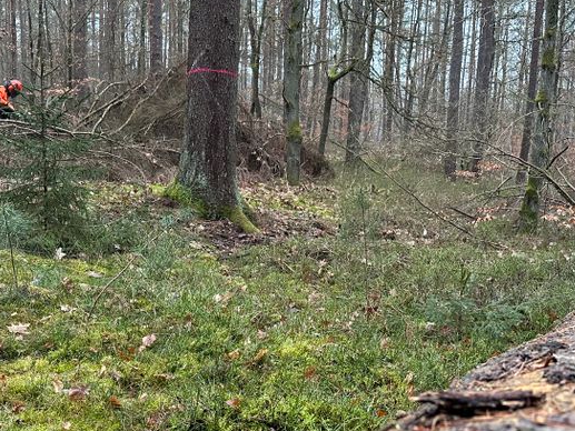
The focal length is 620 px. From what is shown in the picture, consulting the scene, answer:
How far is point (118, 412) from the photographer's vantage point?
324cm

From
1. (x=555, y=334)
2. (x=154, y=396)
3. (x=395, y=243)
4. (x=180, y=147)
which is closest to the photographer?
(x=555, y=334)

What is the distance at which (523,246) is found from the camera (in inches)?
348

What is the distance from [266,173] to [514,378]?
38.5 ft

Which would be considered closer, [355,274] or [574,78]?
[355,274]

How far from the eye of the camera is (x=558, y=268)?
676 centimetres

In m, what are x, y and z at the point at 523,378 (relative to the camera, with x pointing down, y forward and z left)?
(0.47, 1.78, -0.68)

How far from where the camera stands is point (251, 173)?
1325cm

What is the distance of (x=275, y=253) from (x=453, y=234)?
10.8 feet

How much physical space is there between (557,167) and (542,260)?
4.18 m

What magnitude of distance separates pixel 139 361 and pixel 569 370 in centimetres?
287

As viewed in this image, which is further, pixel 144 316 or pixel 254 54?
pixel 254 54

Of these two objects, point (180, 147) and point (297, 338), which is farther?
point (180, 147)

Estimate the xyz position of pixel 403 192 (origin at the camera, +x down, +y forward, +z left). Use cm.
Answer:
(-42, 1208, -222)

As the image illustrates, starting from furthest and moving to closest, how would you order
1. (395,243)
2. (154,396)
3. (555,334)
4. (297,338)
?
(395,243) → (297,338) → (154,396) → (555,334)

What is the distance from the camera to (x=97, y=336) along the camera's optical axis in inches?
164

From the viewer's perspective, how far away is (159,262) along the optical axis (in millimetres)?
5657

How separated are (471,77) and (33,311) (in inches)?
1270

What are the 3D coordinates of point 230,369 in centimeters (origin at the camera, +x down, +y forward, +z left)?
(98, 390, 36)

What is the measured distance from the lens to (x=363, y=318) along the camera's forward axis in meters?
5.05

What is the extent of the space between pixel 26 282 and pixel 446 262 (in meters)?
4.30

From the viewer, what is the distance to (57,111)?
6.45 metres

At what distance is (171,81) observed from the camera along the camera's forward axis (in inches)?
544
